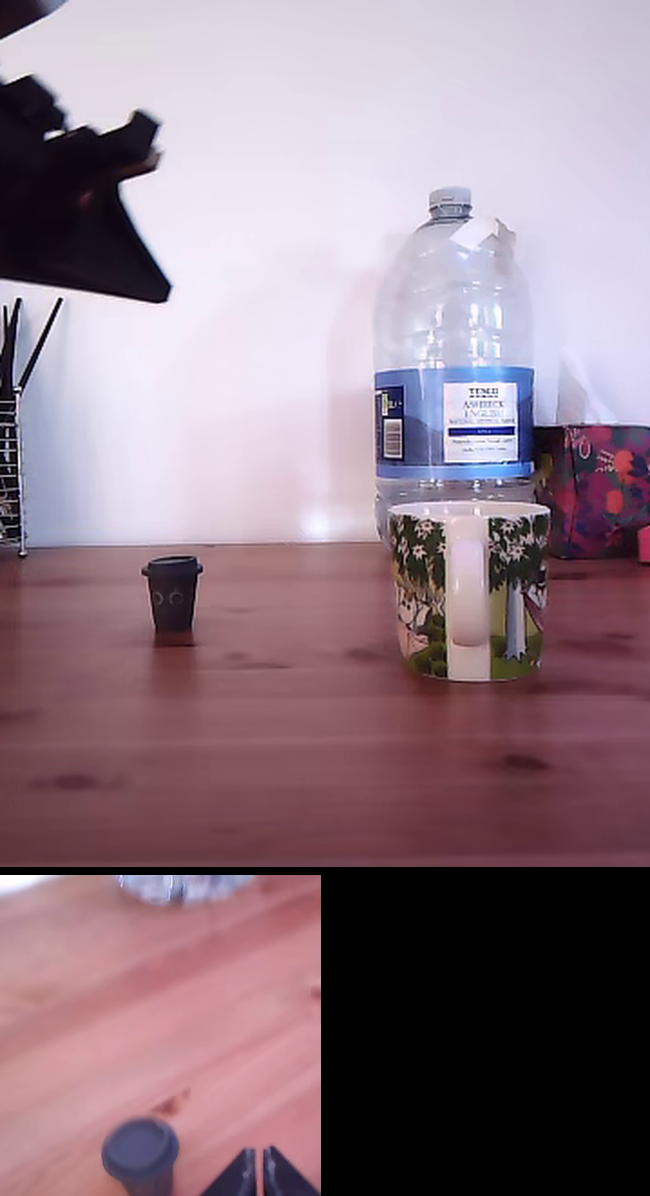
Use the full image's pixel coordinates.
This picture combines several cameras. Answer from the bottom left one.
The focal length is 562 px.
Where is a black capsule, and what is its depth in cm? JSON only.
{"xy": [140, 1160], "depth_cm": 25.7}
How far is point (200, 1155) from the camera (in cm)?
30.7
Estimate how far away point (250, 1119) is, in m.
0.324
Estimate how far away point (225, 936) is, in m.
0.466
